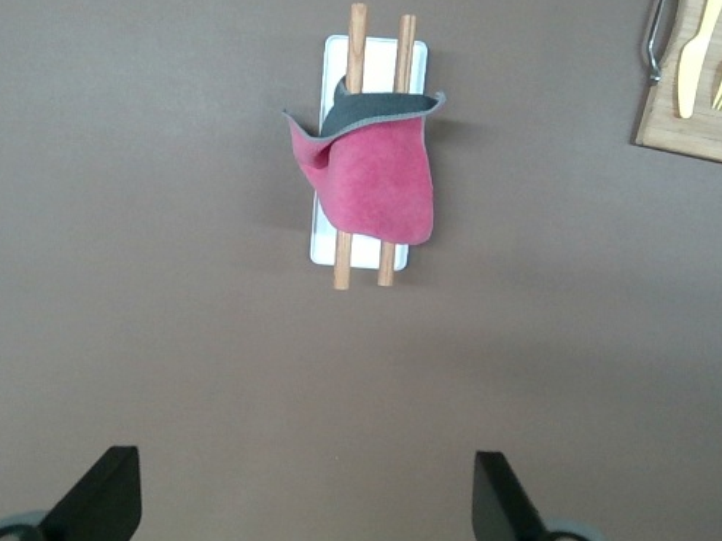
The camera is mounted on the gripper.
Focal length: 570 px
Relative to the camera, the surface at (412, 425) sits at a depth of sixty-six centimetres.
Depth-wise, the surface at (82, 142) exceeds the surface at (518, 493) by forty-eight centimetres.
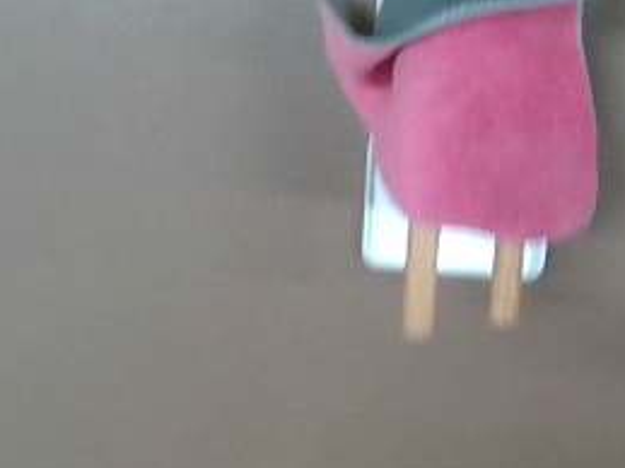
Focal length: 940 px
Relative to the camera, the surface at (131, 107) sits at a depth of fifty-five centimetres.
